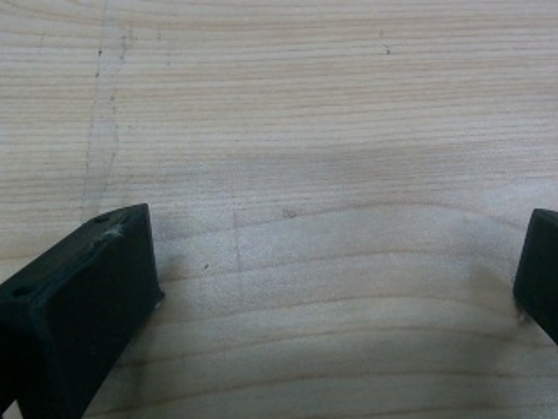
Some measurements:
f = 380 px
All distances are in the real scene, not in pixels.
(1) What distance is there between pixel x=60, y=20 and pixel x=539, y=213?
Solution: 16.8 centimetres
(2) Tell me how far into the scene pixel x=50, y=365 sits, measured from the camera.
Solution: 5.8 centimetres
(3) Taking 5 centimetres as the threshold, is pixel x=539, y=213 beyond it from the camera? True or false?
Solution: true
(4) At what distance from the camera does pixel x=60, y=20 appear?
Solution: 14.6 centimetres
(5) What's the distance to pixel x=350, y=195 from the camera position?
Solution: 11.1 centimetres
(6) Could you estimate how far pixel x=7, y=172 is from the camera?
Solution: 12.1 centimetres
